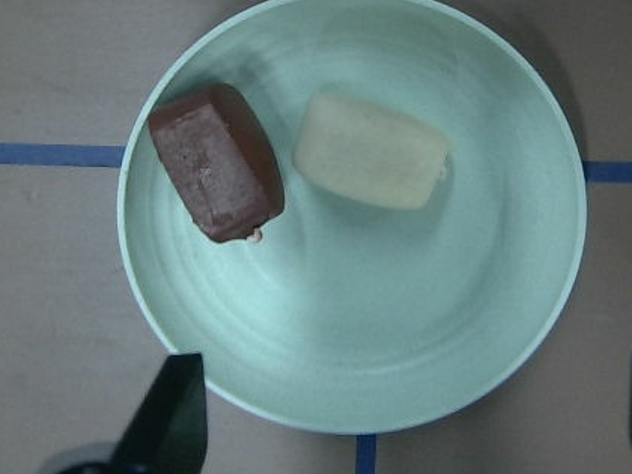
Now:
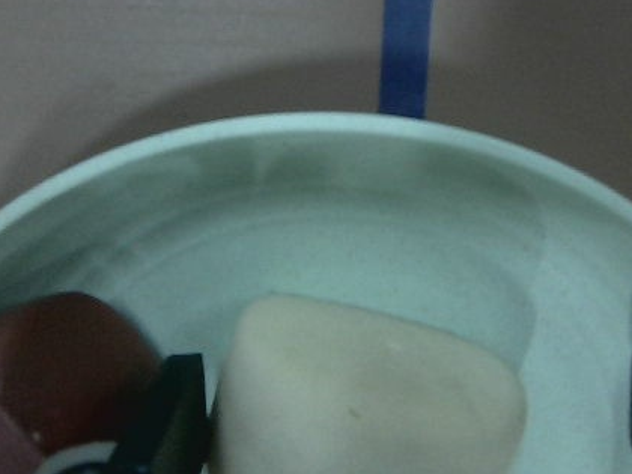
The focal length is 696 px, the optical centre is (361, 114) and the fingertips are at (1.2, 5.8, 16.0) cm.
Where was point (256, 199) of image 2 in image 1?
[317, 45]
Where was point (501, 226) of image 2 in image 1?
[436, 58]
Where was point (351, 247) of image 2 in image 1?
[363, 72]
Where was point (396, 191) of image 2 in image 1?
[386, 39]
